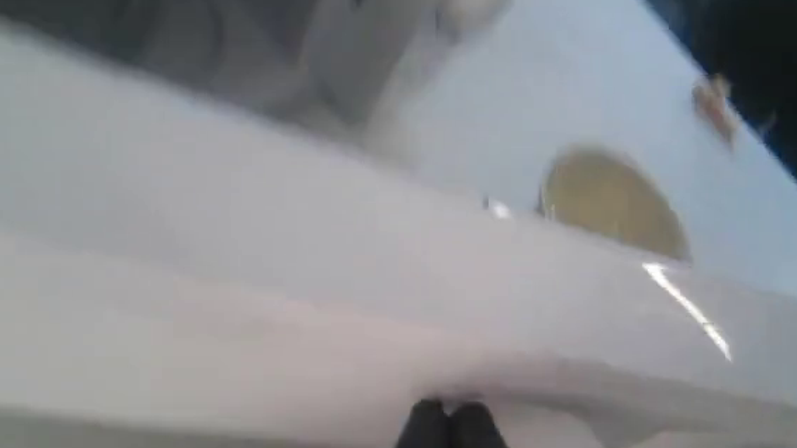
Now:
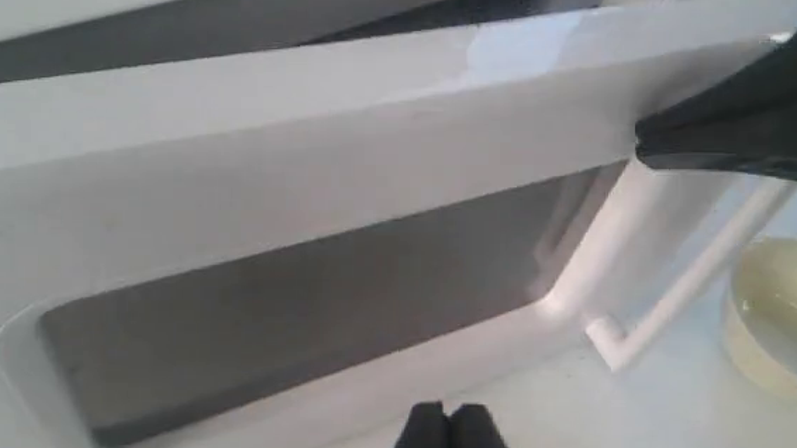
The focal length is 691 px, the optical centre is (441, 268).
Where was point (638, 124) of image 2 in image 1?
moved
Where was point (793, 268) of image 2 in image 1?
[602, 177]
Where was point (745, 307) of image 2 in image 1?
[556, 212]
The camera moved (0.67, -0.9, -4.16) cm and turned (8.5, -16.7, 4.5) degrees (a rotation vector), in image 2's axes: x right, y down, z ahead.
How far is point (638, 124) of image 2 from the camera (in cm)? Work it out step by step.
Same point in image 1: it moved, so can't triangulate
Estimated depth ≈ 23.4 cm
